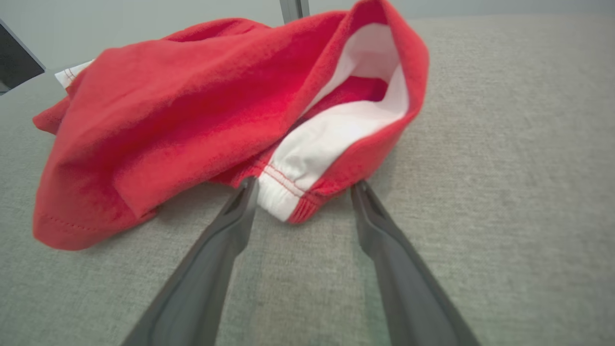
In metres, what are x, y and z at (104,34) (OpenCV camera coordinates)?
(-0.617, -0.414, 0.687)

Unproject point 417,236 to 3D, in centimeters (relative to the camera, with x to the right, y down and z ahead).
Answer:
(4.8, 2.9, 10.2)

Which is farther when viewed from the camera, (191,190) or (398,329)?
(191,190)

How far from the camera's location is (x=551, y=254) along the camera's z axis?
89 mm

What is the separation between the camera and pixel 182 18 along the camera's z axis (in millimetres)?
609

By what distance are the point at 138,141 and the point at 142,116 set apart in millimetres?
14

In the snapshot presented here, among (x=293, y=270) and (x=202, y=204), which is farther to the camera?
(x=202, y=204)

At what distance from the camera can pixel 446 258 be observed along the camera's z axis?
95mm

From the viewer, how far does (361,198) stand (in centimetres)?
9.1

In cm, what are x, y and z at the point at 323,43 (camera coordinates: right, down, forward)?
(0.8, -6.0, 11.0)

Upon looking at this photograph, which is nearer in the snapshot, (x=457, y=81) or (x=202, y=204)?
(x=202, y=204)

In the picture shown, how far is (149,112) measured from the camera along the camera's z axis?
101 millimetres

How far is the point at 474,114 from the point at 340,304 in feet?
0.44

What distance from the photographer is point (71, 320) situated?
0.339 feet

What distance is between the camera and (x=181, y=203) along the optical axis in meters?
0.13

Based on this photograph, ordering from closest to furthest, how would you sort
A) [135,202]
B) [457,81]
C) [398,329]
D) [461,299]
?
[398,329], [461,299], [135,202], [457,81]

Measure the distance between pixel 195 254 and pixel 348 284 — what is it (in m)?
0.06

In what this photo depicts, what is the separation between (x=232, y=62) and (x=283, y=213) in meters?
0.07

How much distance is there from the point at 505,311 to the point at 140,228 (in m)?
0.17

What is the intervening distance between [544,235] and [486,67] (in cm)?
13.6

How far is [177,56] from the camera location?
11.9cm

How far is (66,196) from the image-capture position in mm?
100

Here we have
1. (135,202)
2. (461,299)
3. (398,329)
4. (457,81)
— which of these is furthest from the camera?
(457,81)
